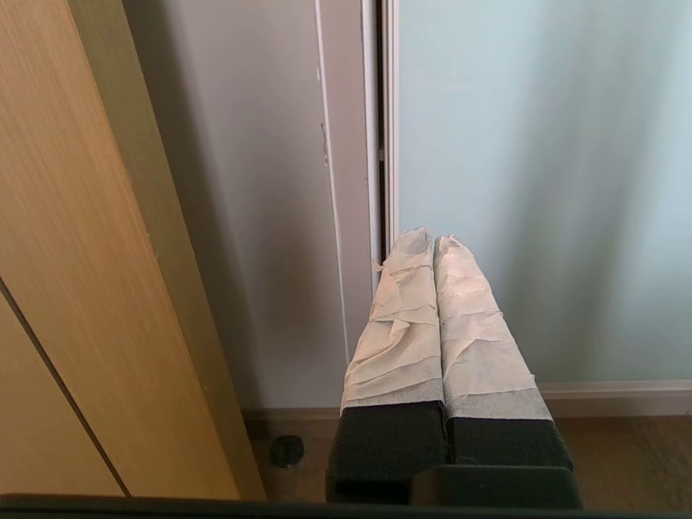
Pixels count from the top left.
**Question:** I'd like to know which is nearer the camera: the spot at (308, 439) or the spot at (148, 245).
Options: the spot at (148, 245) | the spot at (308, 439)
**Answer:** the spot at (148, 245)

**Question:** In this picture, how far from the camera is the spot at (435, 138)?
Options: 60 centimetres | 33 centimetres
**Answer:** 60 centimetres

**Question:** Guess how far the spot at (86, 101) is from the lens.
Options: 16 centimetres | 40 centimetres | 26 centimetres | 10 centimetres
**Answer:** 26 centimetres

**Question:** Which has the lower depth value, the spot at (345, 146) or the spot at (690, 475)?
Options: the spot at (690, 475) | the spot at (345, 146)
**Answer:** the spot at (345, 146)

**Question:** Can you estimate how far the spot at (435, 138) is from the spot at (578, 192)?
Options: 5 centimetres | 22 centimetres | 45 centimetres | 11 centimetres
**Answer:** 22 centimetres

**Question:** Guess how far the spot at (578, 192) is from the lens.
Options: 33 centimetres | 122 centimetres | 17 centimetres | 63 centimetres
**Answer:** 63 centimetres

